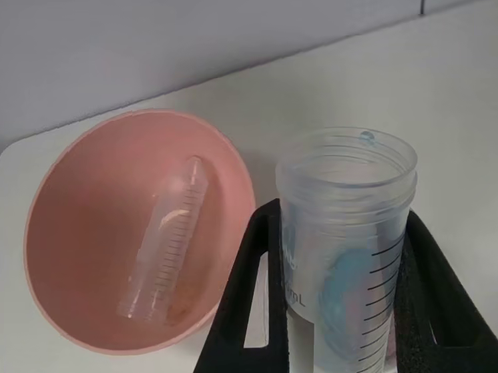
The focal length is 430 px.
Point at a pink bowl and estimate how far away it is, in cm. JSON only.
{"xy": [103, 183], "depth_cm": 30.2}
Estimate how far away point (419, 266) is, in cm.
10.3
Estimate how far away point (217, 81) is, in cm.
36.1
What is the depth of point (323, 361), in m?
0.115
